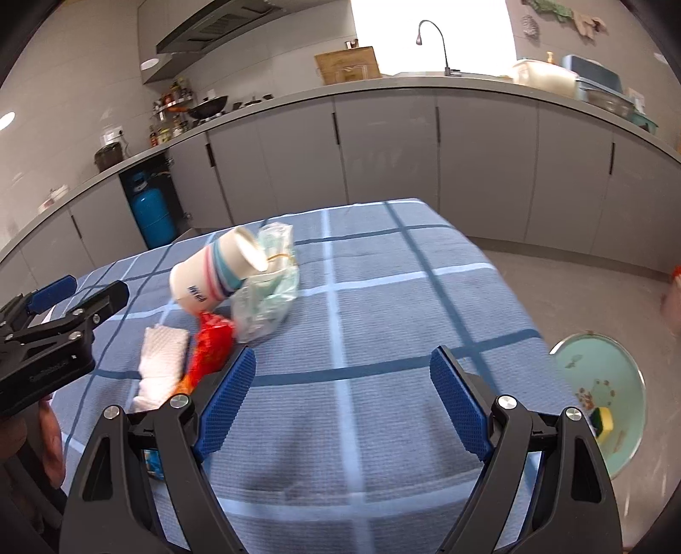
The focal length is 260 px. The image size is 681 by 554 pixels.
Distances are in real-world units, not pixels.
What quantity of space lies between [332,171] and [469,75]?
102.1 centimetres

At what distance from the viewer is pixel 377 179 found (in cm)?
110.7

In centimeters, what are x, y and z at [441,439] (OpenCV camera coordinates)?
(6.4, 10.2, 13.7)

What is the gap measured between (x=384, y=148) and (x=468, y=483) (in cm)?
113.0

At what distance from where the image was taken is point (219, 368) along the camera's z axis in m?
0.199

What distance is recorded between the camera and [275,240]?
289 mm

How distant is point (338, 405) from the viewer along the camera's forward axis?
0.173 meters

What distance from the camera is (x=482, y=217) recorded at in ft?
3.364

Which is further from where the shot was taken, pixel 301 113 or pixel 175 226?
pixel 175 226

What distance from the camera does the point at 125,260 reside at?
1.504ft

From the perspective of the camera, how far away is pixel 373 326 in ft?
0.747

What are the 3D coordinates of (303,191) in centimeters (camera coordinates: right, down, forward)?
(-19.2, -45.1, 128.2)

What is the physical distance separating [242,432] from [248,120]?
1391 millimetres

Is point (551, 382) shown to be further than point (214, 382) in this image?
Yes

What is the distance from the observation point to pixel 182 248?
0.425m

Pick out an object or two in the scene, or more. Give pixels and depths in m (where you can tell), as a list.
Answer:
- clear plastic bag (268, 294)
- teal bin (613, 383)
- desk (383, 307): 0.245 m
- paper cup (213, 272): 0.225 m
- white tissue (160, 366): 0.191 m

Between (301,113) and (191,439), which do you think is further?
(301,113)

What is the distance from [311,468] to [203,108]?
6.422 feet
